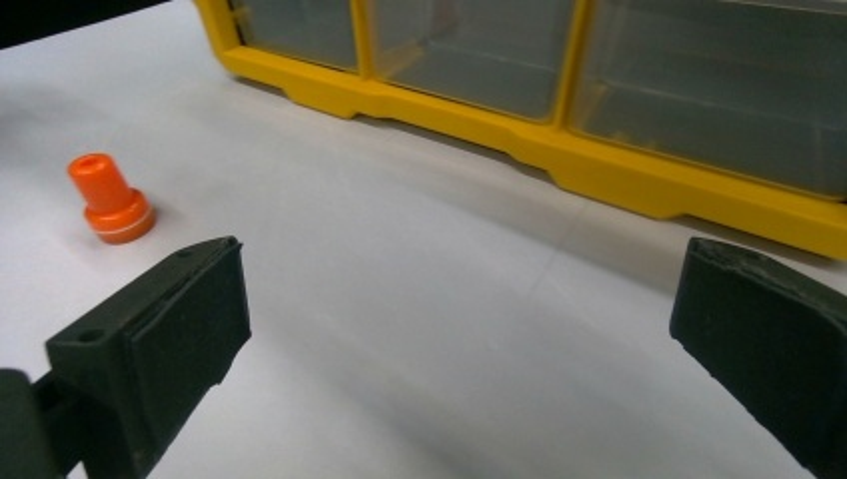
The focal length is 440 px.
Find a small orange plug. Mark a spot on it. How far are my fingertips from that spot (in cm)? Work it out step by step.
Where the fingertips would meet: pixel (456, 264), depth ≈ 11.2 cm
Small orange plug: pixel (118, 212), depth ≈ 19.6 cm
Ahead = object depth - fingertip depth = 19.6 - 11.2 = 8.4 cm
Right of the fingertips ≈ -14.7 cm
Down from the fingertips ≈ -1.9 cm
Total distance = √(ahead² + right² + down²) = √(8.4² + (-14.7)² + (-1.9)²) = 17.0 cm
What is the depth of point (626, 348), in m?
0.155
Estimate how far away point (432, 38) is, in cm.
22.3
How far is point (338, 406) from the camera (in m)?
0.143
